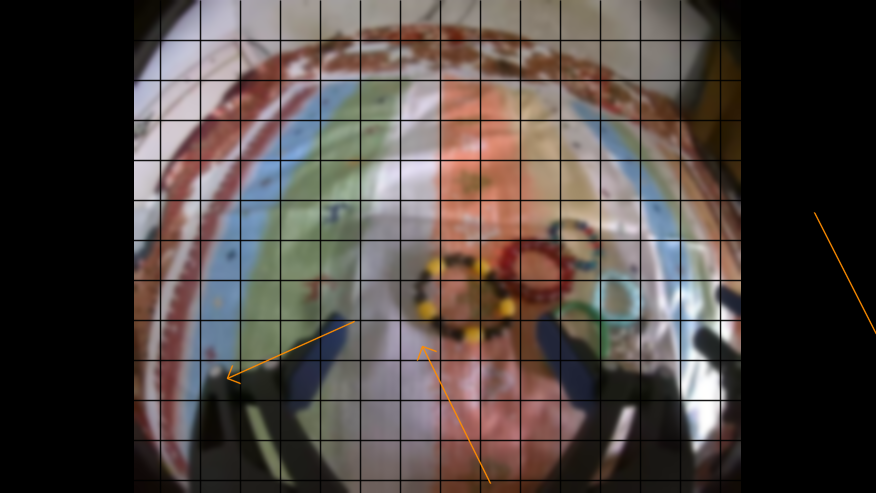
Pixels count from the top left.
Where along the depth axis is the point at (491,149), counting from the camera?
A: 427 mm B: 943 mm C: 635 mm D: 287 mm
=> D
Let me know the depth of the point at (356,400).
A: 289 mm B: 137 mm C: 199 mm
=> B
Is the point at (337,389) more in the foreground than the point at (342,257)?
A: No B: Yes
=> B
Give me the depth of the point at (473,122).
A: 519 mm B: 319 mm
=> B
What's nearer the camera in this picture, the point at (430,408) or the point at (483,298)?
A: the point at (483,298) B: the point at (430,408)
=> B
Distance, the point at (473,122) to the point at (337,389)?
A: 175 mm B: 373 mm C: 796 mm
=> B
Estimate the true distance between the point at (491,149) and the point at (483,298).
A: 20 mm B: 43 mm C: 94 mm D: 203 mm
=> D
